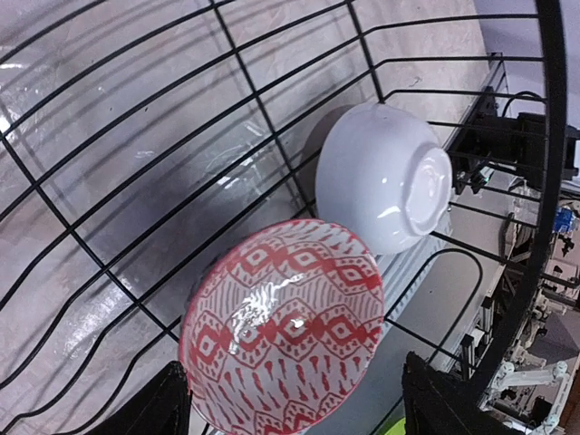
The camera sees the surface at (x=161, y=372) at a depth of 8.2 centimetres.
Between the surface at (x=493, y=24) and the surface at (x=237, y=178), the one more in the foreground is the surface at (x=237, y=178).
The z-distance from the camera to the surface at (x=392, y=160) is 17.6 centimetres.
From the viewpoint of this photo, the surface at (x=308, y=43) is 19.8 centimetres away.
